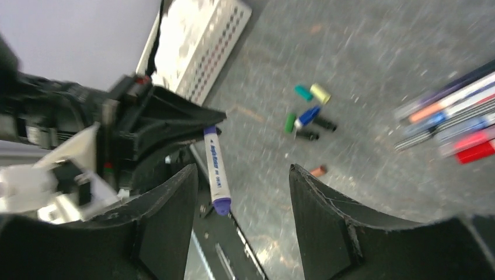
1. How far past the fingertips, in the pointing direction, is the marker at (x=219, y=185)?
Approx. 0.4 inches.
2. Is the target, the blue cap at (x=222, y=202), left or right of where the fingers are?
Left.
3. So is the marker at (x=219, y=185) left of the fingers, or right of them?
Left.
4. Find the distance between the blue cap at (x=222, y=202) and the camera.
Approx. 6.9 inches.
